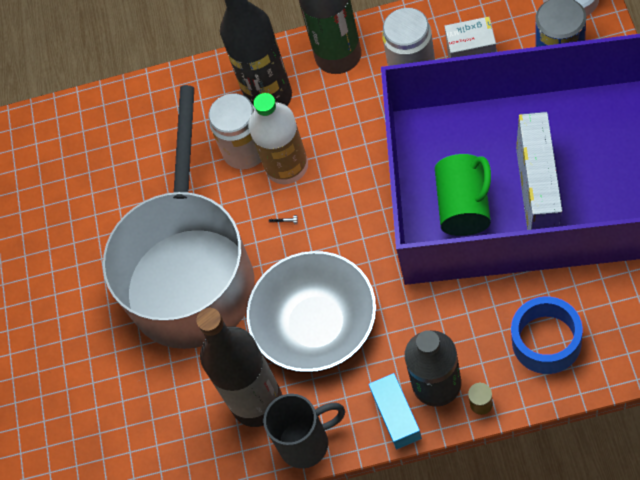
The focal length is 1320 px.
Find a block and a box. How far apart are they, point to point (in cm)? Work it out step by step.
Block: pixel (395, 411), depth ≈ 179.5 cm
Box: pixel (538, 172), depth ≈ 185.2 cm
Difference in the image plane ≈ 38.6 cm
Depth difference = 185.2 − 179.5 = 5.7 cm
Distance = √(difference in the image plane² + depth difference²) = √(38.6² + 5.7²) = 39.0 cm
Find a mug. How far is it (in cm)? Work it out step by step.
Location: (295, 424)
Edge pixels: (282, 458), (310, 402)
Size in the image = √((310 − 282)² + (458 − 402)²) = 63 px
Real size ≈ 8.5 cm
Distance = focal length × real size / size in the image = 1320 × 8.5 / 63 = 178.1 cm
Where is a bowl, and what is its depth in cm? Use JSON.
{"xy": [311, 311], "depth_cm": 191.6}
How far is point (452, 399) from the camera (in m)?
1.823
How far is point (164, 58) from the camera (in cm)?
323.7
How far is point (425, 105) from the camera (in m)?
2.034
